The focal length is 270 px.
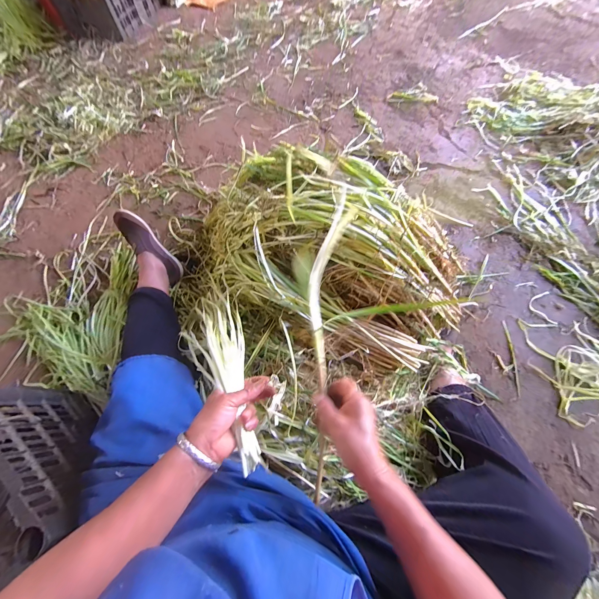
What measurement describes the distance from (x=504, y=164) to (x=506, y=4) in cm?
145.4

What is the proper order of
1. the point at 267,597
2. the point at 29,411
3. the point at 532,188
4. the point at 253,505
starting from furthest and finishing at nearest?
the point at 532,188 > the point at 29,411 > the point at 253,505 > the point at 267,597

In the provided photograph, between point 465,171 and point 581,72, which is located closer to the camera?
point 465,171

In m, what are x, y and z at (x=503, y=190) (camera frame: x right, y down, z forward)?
(0.786, -0.420, 1.020)

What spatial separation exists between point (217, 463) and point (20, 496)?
308 millimetres

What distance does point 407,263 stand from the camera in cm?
55.5

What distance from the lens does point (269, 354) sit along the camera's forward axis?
57.6 centimetres

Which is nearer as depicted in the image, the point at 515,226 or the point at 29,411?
the point at 29,411

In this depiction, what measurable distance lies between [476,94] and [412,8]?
3.152ft

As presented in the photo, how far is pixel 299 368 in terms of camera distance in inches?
21.89

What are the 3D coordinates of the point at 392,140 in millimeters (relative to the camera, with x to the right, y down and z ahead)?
(397, -677, 1132)

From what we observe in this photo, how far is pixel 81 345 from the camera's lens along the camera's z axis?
28.68 inches

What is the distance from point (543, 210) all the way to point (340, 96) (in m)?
0.997

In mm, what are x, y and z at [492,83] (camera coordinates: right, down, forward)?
(969, -1087, 1333)

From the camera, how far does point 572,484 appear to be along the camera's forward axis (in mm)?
642

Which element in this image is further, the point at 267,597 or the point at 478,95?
the point at 478,95

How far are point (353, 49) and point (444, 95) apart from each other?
1.910ft

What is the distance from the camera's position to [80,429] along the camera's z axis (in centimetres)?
59.4

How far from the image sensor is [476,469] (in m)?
0.416

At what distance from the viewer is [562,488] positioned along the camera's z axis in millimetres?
629

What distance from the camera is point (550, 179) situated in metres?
1.042

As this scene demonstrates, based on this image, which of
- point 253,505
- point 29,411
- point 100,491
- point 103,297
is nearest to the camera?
point 253,505

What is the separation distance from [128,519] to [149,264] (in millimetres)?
601
